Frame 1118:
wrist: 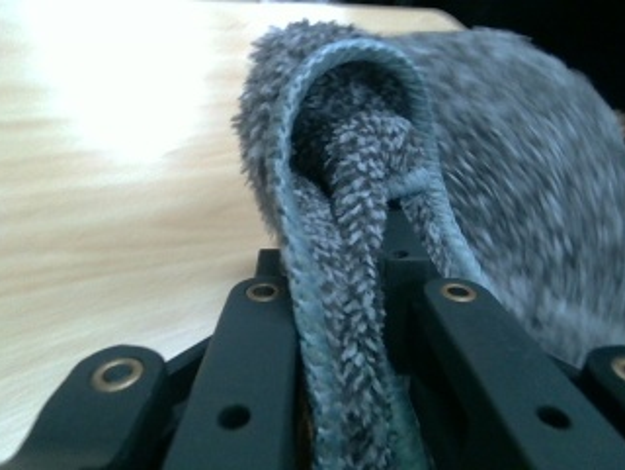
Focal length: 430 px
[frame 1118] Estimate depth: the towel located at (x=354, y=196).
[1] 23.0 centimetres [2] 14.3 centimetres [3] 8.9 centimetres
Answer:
[3]
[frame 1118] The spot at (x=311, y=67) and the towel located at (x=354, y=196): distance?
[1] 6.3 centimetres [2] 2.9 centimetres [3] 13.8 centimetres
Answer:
[2]
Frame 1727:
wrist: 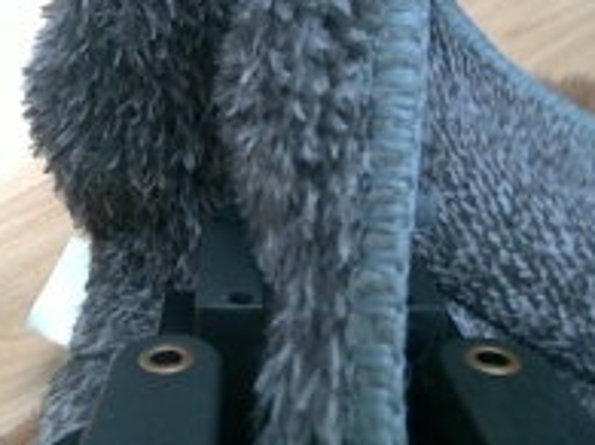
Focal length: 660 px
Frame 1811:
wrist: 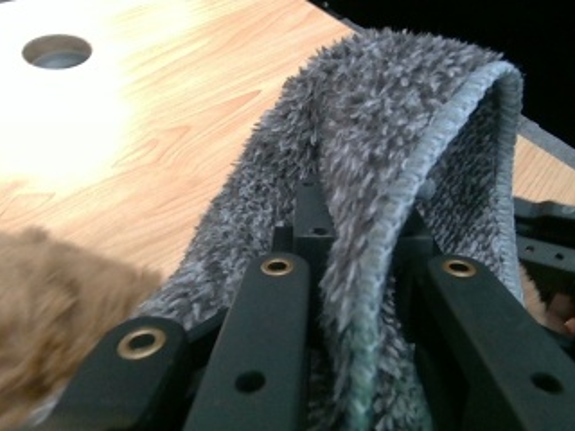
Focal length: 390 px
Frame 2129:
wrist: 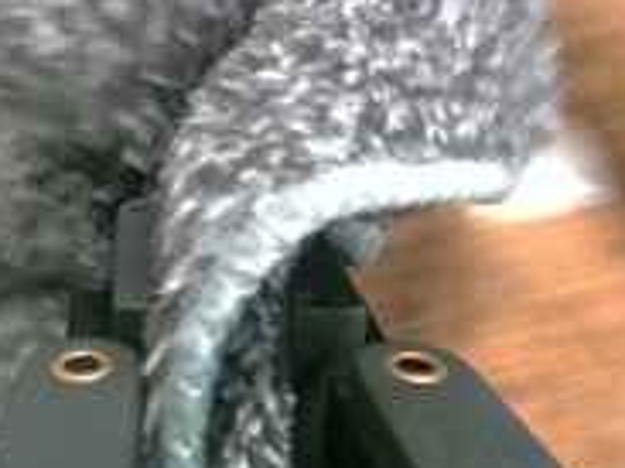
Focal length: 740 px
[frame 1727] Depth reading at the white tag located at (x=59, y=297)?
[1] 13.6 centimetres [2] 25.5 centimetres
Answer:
[2]
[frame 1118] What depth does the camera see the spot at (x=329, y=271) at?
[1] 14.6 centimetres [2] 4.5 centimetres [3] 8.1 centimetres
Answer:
[3]
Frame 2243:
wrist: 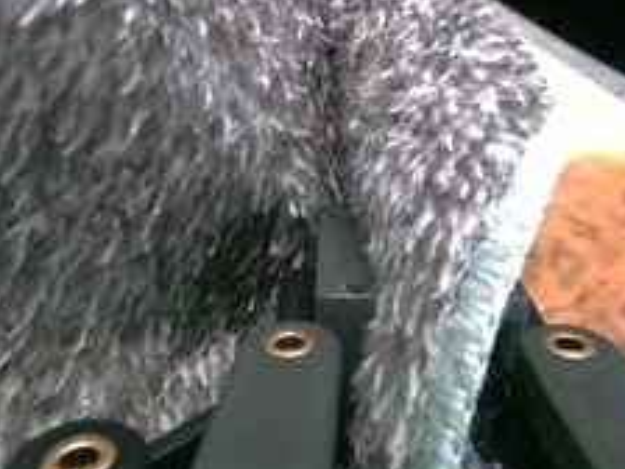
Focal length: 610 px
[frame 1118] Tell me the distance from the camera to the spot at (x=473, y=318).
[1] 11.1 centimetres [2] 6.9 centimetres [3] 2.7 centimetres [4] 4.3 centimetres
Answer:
[2]
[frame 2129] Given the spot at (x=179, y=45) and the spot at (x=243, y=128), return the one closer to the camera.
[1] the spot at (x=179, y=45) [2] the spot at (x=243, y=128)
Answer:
[2]
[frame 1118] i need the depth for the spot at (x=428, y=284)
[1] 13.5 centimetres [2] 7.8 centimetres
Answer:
[2]
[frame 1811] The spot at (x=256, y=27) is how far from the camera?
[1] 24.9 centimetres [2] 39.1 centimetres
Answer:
[2]
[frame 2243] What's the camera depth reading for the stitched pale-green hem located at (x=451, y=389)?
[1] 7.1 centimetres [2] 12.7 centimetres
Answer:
[1]
